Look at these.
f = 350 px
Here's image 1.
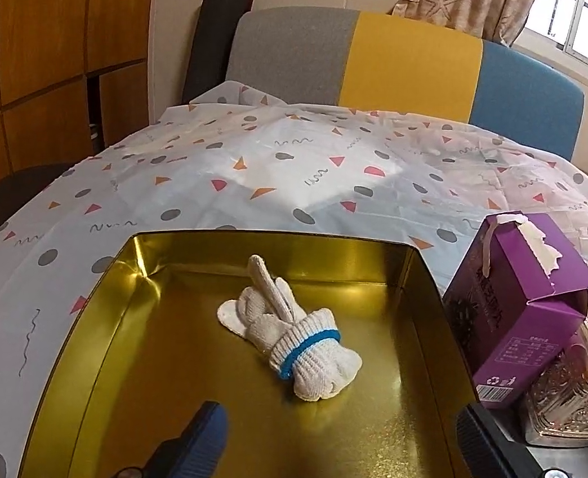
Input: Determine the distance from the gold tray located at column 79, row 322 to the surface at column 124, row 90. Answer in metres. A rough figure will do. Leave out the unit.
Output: 1.31
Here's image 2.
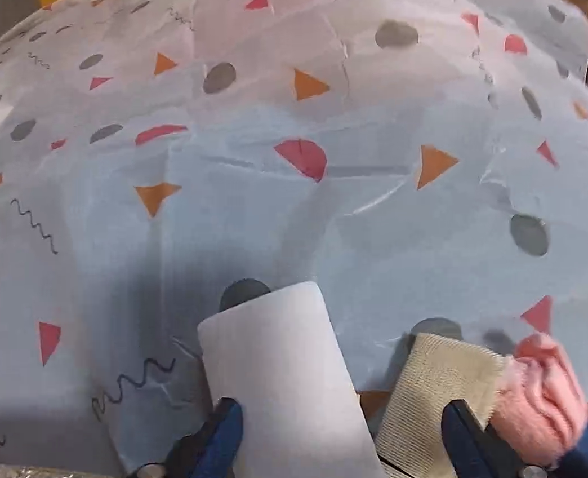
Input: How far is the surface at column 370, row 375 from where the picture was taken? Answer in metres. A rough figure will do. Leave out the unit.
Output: 0.15
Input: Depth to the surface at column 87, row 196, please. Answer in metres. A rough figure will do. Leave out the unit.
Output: 0.20
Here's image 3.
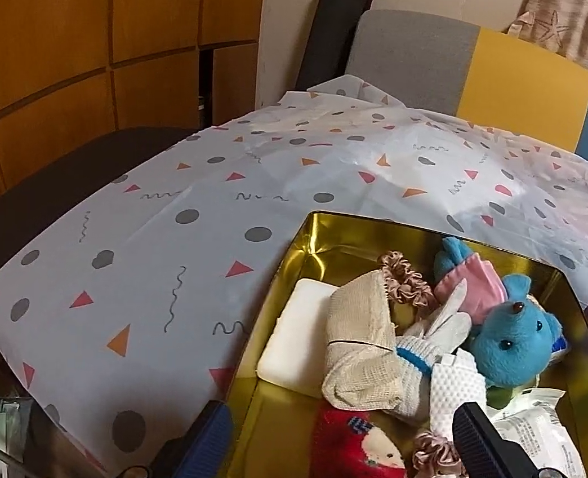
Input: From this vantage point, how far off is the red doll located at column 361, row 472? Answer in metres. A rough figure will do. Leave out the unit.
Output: 0.15
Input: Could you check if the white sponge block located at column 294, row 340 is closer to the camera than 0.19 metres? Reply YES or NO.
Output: NO
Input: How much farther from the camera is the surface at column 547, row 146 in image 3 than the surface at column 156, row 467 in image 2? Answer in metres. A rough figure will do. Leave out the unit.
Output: 0.72
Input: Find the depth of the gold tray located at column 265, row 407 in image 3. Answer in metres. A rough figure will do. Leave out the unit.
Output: 0.22
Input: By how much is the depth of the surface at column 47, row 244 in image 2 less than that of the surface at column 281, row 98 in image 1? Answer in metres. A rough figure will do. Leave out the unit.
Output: 0.82
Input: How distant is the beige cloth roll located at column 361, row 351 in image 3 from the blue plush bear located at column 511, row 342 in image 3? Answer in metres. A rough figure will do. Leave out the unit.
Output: 0.12
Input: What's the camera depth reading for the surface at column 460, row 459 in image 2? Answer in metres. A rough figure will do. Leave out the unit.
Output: 0.08
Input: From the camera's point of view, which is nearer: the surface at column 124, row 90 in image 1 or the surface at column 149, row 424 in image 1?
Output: surface at column 149, row 424 in image 1
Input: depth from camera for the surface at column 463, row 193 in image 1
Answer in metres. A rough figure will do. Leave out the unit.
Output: 0.63
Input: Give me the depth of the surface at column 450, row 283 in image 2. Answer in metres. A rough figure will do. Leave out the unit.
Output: 0.17
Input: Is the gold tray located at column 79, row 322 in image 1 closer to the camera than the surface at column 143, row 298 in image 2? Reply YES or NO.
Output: NO
